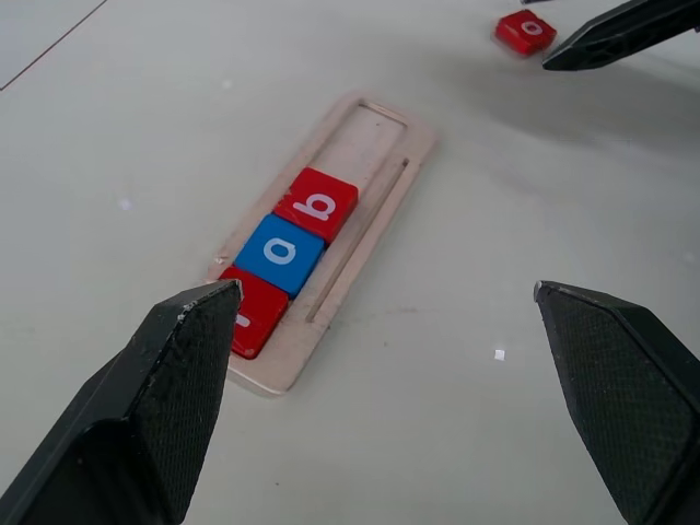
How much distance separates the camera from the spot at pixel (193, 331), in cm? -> 7.3 cm
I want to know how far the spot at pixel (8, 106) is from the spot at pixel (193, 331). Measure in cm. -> 20.9 cm
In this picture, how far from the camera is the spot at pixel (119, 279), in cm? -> 17.4 cm
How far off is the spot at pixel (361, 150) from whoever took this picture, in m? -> 0.221 m
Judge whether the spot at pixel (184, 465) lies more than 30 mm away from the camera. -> yes
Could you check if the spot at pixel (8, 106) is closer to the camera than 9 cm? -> no
